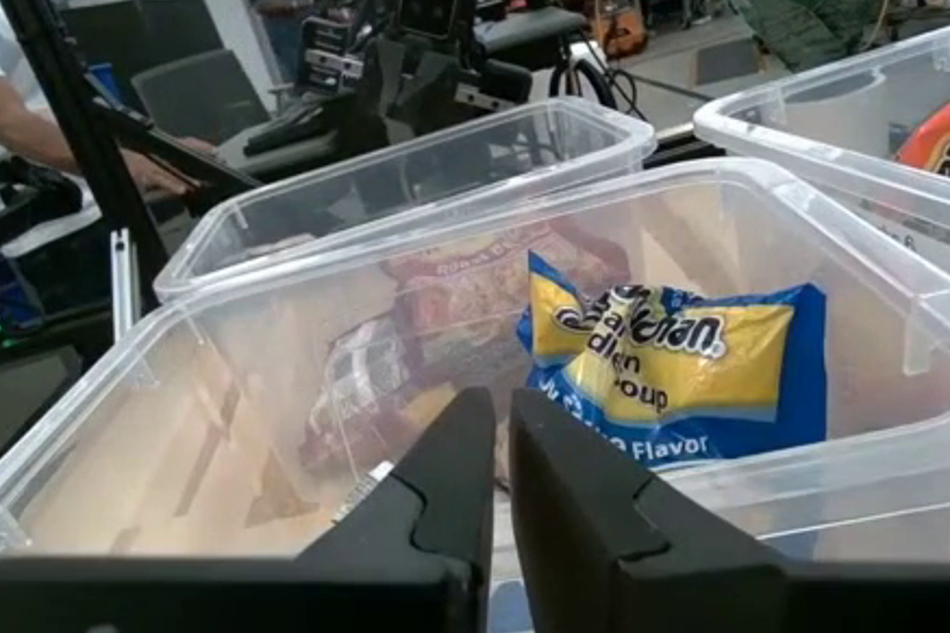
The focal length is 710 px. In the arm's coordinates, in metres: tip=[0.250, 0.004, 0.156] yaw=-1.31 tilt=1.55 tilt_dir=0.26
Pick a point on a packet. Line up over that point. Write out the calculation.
Packet: at (688, 370)
Spot straight below the gripper: (558, 595)
Offset right in the picture ≈ 0.053 m
Offset up in the picture ≈ 0.103 m
Picture right, in the arm's axes = (cos(yaw), sin(yaw)) = (cos(-1.31), sin(-1.31)) = (0.258, -0.966)
Picture up, in the arm's axes = (-sin(yaw), cos(yaw)) = (0.966, 0.258)
Move = offset right * picture right + offset up * picture up = 0.053 * (0.258, -0.966) + 0.103 * (0.966, 0.258) = (0.113, -0.025) m
New position = tip + move = (0.250, 0.004) + (0.113, -0.025) = (0.363, -0.021) m
Length of the move = sqrt(0.113^2 + (-0.025)^2) = 0.116 m
Already lined up (within 0.02 m)? 0.116 >= 0.02, so no
